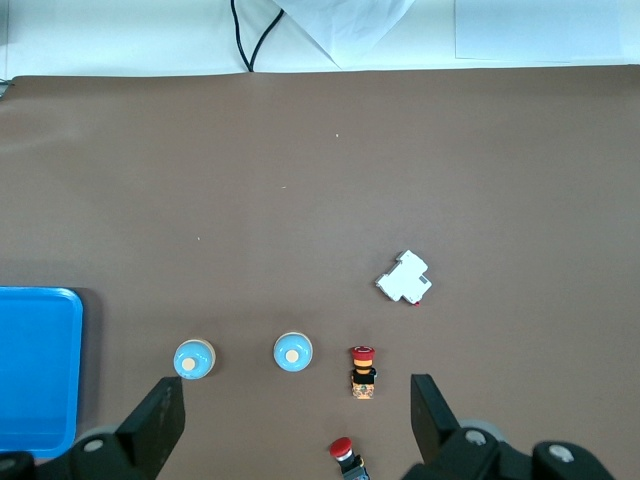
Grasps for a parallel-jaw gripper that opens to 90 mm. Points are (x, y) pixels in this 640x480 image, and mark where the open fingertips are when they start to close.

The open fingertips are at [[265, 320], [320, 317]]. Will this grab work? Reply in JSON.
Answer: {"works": false, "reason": "misses"}

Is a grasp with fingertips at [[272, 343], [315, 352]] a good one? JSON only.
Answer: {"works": true}

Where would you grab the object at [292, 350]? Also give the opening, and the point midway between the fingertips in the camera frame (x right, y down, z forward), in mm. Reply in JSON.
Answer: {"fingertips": [[269, 343], [317, 356]], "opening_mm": 81, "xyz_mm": [-47, 177, 631]}

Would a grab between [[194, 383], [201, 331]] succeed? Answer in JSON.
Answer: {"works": true}

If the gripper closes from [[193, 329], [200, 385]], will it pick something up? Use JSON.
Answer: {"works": true}

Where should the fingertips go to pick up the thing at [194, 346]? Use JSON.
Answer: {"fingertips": [[181, 337], [211, 377]]}

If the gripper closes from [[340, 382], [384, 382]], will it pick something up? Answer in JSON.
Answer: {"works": true}

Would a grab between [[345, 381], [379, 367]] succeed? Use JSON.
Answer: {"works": true}

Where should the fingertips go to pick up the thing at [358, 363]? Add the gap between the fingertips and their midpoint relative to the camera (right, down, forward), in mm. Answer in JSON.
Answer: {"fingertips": [[346, 371], [380, 370]], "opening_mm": 57, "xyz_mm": [67, 213, 635]}

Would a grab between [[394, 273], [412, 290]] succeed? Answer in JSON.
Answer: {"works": false, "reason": "too_narrow"}

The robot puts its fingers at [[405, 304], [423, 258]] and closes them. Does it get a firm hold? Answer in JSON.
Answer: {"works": true}

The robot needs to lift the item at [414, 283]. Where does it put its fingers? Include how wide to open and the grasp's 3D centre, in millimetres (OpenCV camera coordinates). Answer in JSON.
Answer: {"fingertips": [[386, 262], [423, 298]], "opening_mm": 86, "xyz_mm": [137, 65, 643]}

